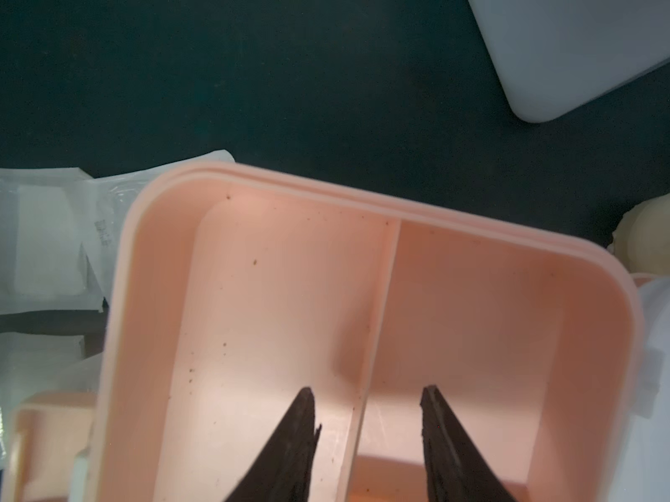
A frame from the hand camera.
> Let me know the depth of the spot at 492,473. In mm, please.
Maybe 59 millimeters.
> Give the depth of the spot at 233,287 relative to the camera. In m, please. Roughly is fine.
That's 0.12 meters.
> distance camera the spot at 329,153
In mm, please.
It's about 213 millimeters away.
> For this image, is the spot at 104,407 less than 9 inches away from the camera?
Yes.
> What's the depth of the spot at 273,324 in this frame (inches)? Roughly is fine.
The spot at 273,324 sits about 5 inches away.
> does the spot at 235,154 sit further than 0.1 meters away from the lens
Yes.
